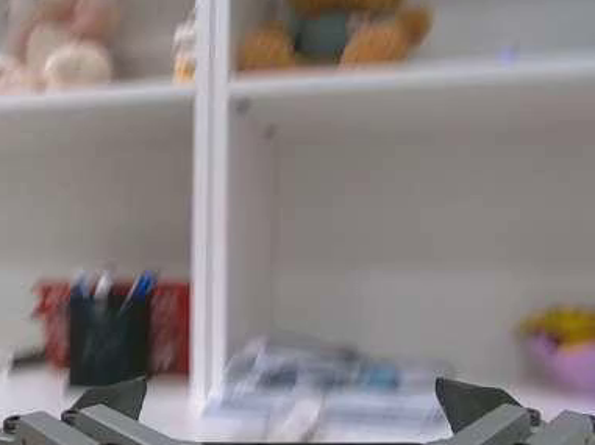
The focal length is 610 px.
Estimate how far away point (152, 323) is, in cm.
70.3
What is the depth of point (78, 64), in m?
0.747
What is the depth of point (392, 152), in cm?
85.0
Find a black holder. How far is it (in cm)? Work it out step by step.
Location: (108, 330)
Opposite edges: (69, 338), (149, 338)
Apparent span = 149 − 69 = 80 px
Physical span ≈ 8.6 cm
Distance from the camera = focal length × physical span / apparent span = 610 × 8.6 / 80 = 65.6 cm
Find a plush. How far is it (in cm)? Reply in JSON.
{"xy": [338, 14], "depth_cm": 78.6}
